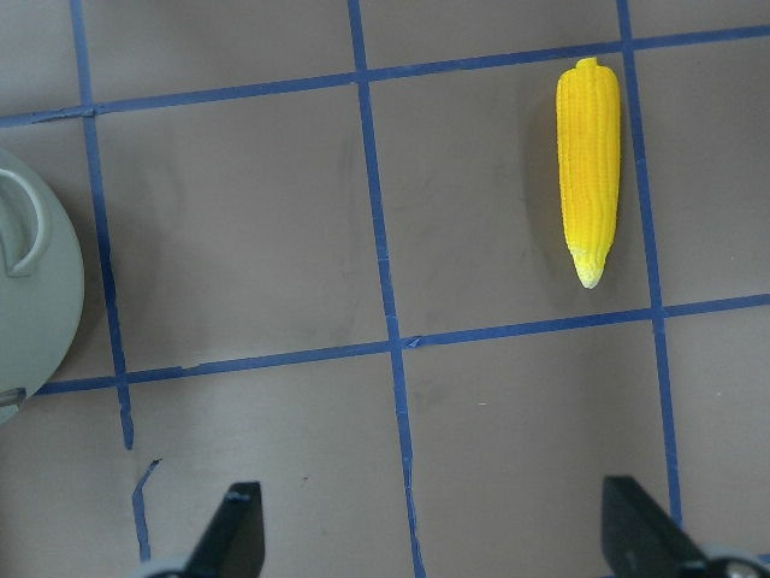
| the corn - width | 4.8 centimeters |
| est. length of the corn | 18.8 centimeters |
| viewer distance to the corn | 45.1 centimeters |
